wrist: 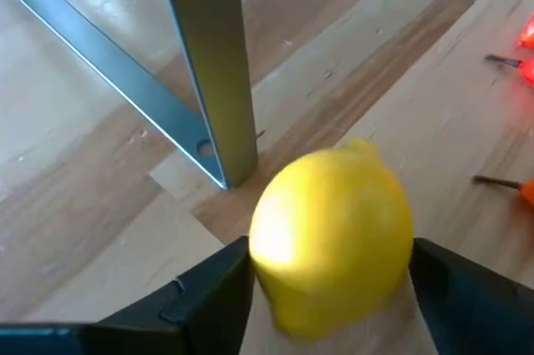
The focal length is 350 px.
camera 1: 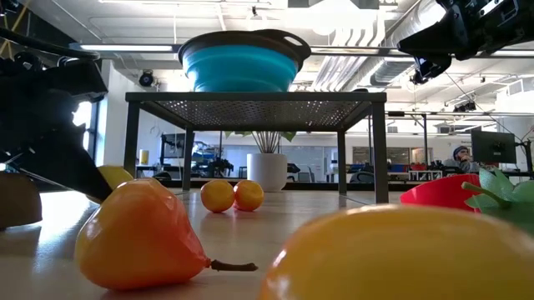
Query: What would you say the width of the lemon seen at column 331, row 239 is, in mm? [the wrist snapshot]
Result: 43 mm
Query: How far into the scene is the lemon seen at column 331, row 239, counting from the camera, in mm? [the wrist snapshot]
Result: 78 mm
